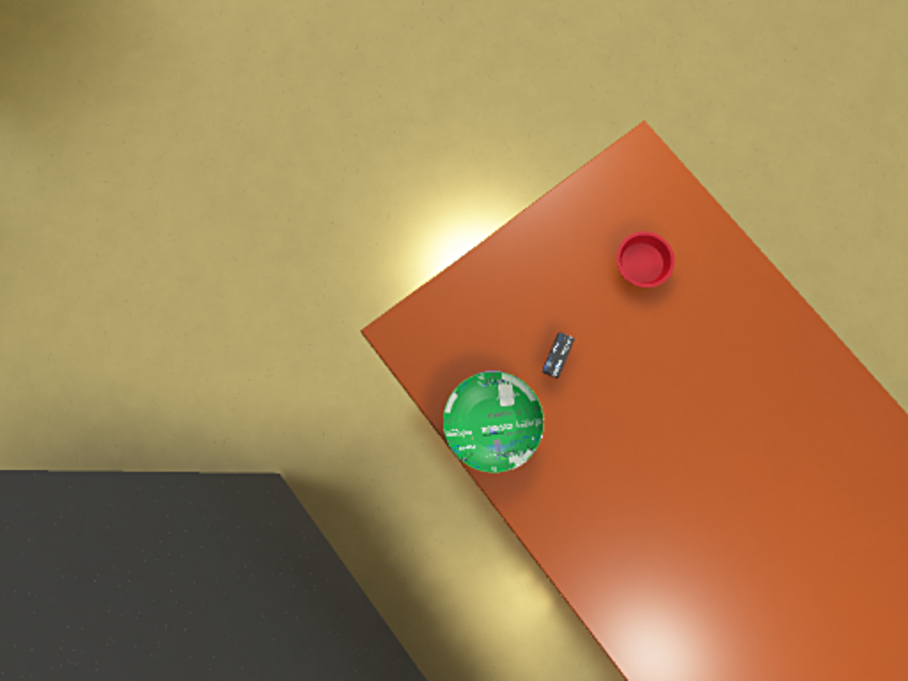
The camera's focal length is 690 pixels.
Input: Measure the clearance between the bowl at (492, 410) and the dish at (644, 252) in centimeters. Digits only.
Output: 20.0
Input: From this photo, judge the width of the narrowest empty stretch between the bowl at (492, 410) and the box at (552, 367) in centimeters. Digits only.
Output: 3.2
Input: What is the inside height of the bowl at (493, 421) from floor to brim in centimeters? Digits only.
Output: 3.2
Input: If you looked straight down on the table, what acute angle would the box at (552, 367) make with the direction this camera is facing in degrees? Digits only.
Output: 23
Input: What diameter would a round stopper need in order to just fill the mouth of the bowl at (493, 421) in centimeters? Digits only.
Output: 12.6
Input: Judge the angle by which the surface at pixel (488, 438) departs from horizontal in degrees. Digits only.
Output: 2
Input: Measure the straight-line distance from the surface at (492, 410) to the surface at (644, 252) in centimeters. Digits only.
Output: 30.5
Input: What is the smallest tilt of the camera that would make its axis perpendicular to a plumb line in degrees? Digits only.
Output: 79
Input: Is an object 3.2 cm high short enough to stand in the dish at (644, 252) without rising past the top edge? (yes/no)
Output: no
